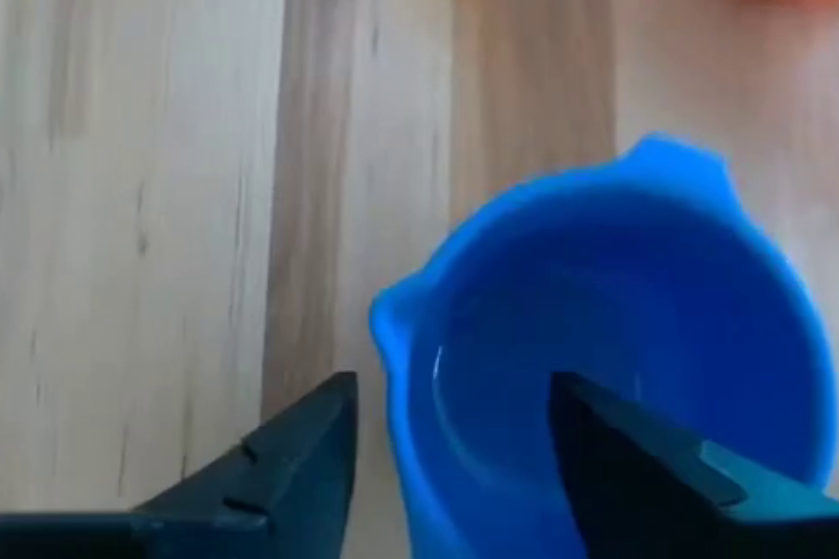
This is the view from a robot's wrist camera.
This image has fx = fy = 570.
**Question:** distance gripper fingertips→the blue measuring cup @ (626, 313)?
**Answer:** 4.8 cm

